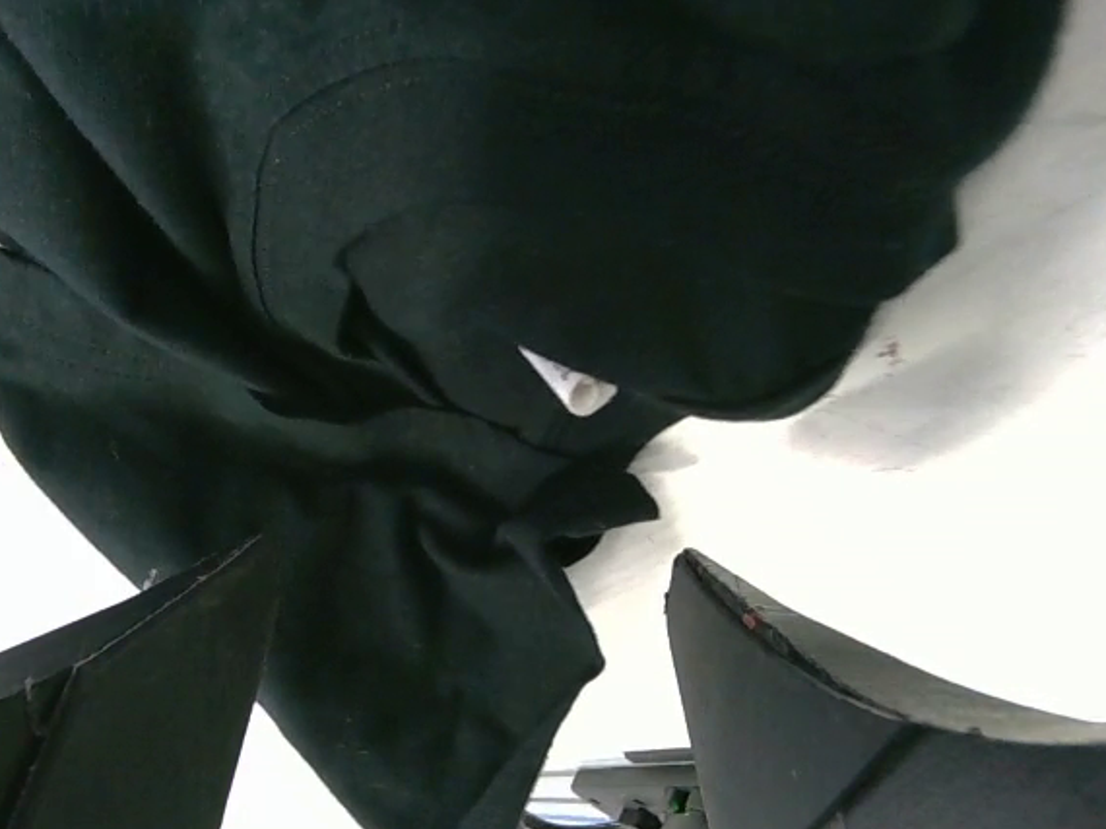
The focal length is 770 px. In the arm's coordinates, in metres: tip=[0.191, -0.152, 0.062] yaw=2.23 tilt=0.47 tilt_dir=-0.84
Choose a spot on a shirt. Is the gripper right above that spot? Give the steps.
Shirt: pixel (422, 641)
Going straight down, the gripper lands at: (566, 408)
Offset right in the image ≈ -0.019 m
Offset up in the image ≈ -0.062 m
Image right, in the arm's axes = (cos(yaw), sin(yaw)) = (cos(2.23), sin(2.23)) = (-0.612, 0.790)
Image up, in the arm's axes = (-sin(yaw), cos(yaw)) = (-0.790, -0.612)
Move = offset right * image right + offset up * image up = -0.019 * (-0.612, 0.790) + (-0.062) * (-0.790, -0.612) = (0.061, 0.023) m
Target = tip + move = (0.191, -0.152) + (0.061, 0.023) = (0.252, -0.129) m
Length of the move = sqrt(0.061^2 + 0.023^2) = 0.065 m
Lined up (within 0.02 m)? 0.065 >= 0.02, so no
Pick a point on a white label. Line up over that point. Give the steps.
White label: pixel (567, 383)
Going straight down, the gripper lands at: (566, 408)
Offset right in the image ≈ 0.007 m
Offset up in the image ≈ 0.030 m
Image right, in the arm's axes = (cos(yaw), sin(yaw)) = (cos(2.23), sin(2.23)) = (-0.612, 0.790)
Image up, in the arm's axes = (-sin(yaw), cos(yaw)) = (-0.790, -0.612)
Move = offset right * image right + offset up * image up = 0.007 * (-0.612, 0.790) + 0.030 * (-0.790, -0.612) = (-0.028, -0.013) m
Target = tip + move = (0.191, -0.152) + (-0.028, -0.013) = (0.163, -0.165) m
Length of the move = sqrt((-0.028)^2 + (-0.013)^2) = 0.031 m
Lined up before moving (within 0.02 m)? 0.031 >= 0.02, so no
